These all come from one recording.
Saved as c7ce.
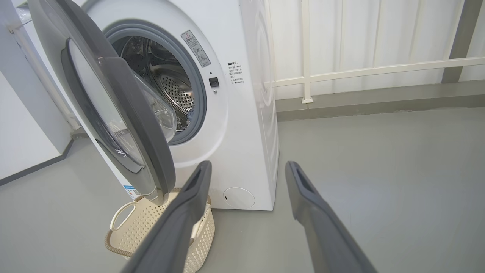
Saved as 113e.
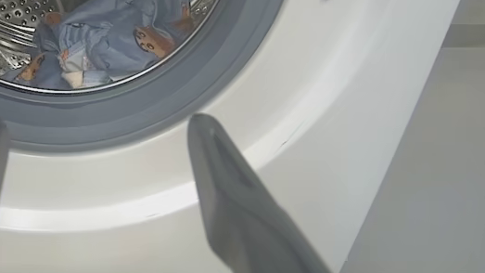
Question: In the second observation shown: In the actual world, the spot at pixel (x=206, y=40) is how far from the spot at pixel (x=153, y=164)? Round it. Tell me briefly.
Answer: Roughly 12 cm.

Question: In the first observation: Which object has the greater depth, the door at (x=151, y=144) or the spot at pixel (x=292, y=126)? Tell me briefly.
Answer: Probably the spot at pixel (x=292, y=126).

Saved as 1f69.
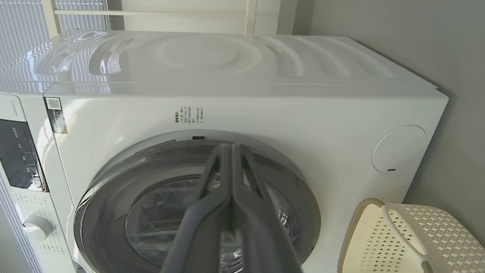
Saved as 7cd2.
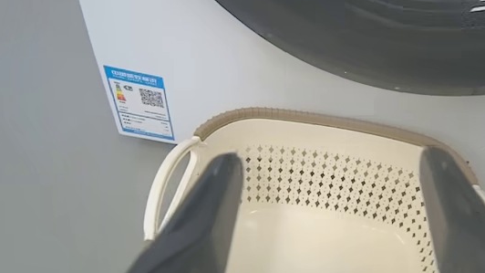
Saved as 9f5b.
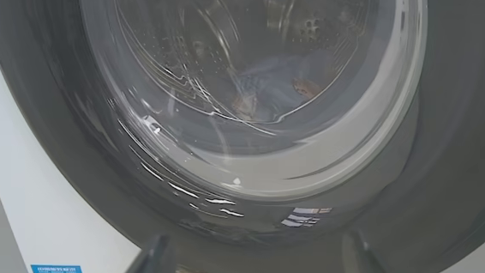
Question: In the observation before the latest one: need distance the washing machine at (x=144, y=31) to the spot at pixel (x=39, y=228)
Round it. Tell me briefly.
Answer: approx 24 cm

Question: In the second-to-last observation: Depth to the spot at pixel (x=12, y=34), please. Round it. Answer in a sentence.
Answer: I'd say 72 cm.

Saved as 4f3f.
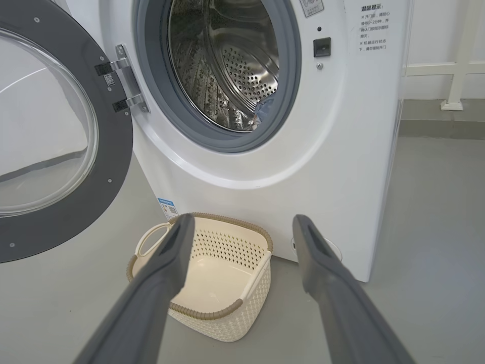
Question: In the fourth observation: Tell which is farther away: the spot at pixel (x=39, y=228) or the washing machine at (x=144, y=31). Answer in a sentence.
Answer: The spot at pixel (x=39, y=228) lies farther out.

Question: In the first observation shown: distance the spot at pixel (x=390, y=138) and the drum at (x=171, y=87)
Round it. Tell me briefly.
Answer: ~100 cm

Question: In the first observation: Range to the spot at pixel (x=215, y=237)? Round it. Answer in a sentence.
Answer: The depth is 57 cm.

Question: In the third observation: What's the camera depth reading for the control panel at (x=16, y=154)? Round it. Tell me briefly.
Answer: Maybe 42 cm.

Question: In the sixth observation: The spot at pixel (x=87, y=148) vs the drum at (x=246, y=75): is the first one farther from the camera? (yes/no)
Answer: No.

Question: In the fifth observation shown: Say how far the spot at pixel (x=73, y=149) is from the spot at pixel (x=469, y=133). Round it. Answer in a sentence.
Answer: The distance is about 36 cm.

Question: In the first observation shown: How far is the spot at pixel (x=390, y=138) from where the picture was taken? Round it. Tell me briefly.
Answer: Looks like 84 cm.

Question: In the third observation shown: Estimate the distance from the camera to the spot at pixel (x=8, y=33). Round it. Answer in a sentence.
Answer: It's about 106 cm away.

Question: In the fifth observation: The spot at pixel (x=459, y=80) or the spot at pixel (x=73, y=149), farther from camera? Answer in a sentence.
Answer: The spot at pixel (x=73, y=149) is the more distant one.

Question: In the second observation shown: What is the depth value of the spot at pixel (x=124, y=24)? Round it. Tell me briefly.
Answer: Approximately 43 cm.

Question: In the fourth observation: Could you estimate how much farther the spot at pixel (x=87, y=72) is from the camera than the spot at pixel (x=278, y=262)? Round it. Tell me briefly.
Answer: Roughly 18 cm farther from the camera.

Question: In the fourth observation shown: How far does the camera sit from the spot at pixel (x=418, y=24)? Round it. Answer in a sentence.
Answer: The depth is 32 cm.

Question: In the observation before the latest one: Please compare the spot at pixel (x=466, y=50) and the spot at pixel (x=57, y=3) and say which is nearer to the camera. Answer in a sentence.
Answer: I'd say the spot at pixel (x=466, y=50).

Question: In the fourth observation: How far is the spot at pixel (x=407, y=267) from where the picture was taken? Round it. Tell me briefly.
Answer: Roughly 48 cm.

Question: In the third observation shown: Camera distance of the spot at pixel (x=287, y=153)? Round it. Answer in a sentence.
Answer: I'd estimate 47 cm.

